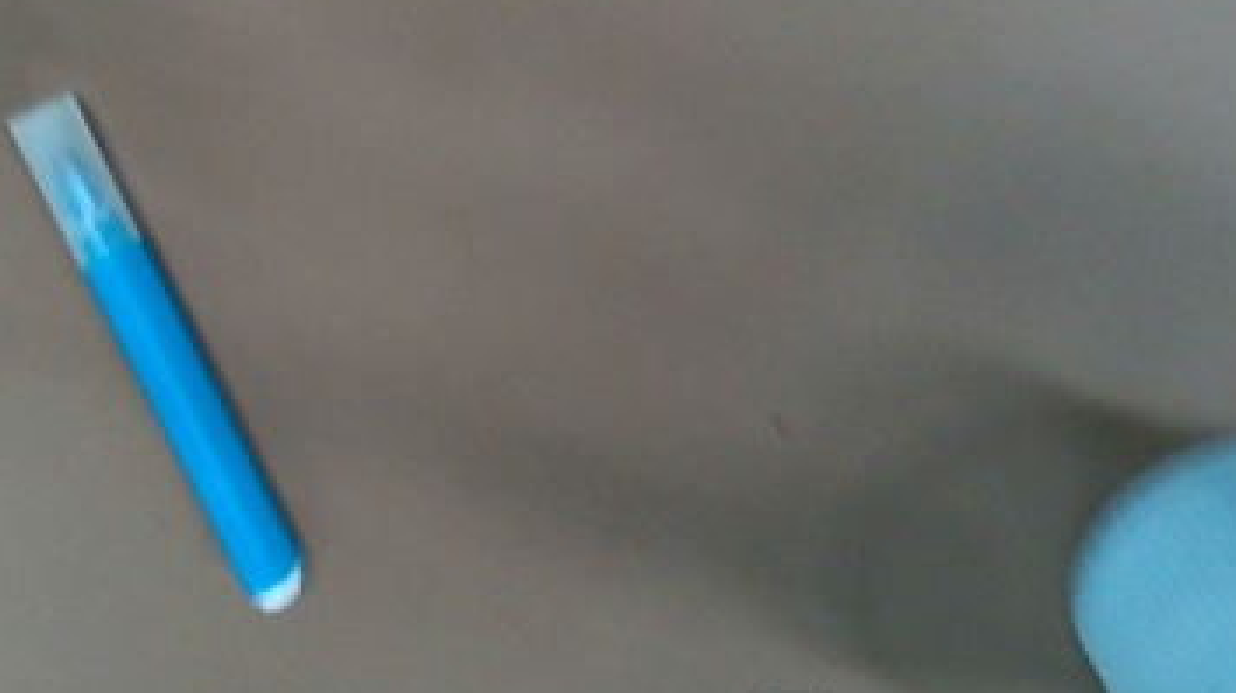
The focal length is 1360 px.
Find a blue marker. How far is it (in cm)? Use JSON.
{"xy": [61, 145], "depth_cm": 29.5}
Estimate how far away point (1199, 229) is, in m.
0.29
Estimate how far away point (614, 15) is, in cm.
27.7
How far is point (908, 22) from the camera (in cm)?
27.3
